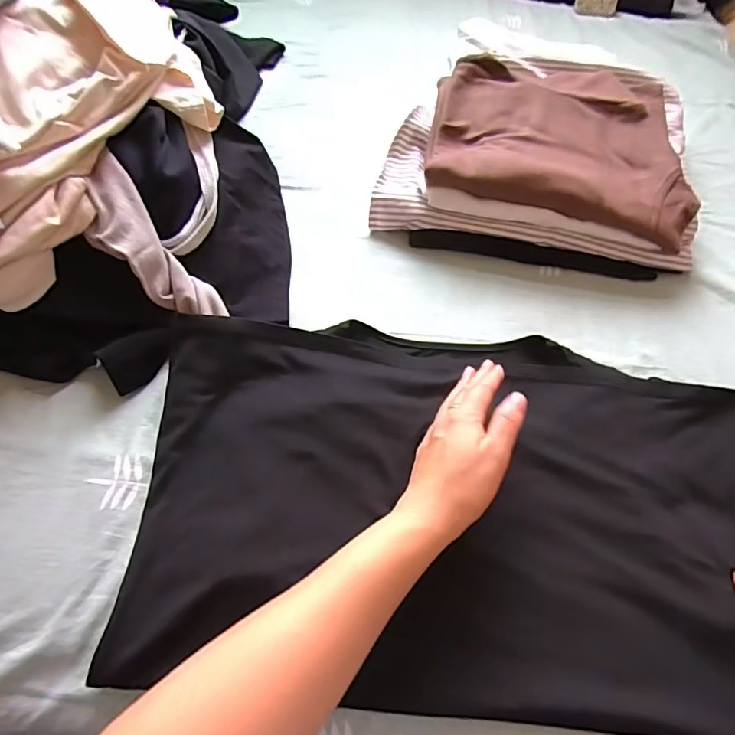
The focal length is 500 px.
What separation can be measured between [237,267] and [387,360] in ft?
0.601

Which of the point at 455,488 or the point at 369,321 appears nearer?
the point at 455,488

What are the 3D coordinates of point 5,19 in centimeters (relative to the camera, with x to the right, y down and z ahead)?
(-31.4, -30.2, 43.5)

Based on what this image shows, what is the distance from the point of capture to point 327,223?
58.1 centimetres

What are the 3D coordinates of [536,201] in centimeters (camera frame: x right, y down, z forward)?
(17.8, -17.4, 52.7)

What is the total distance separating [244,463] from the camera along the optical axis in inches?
15.55

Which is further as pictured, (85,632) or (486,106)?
(486,106)

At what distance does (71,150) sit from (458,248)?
38.8 centimetres

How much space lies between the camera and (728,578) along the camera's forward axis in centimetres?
37.8

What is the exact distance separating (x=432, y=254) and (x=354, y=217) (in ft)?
0.342

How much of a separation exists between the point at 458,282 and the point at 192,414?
11.70 inches

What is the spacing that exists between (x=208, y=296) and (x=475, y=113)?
37.6 cm

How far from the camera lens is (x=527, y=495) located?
1.310 ft

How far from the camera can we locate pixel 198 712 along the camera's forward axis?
229mm

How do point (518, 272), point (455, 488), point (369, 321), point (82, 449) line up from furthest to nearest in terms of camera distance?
1. point (518, 272)
2. point (369, 321)
3. point (82, 449)
4. point (455, 488)

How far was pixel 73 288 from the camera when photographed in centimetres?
44.8

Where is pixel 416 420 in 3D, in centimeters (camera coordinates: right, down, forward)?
(4.3, 4.6, 43.4)

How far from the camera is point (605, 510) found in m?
0.398

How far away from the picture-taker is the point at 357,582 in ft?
0.951

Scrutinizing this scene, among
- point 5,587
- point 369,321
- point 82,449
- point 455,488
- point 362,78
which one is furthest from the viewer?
point 362,78

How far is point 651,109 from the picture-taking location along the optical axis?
59.7cm

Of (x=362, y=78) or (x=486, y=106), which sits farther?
(x=362, y=78)

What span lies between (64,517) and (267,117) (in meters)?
0.564
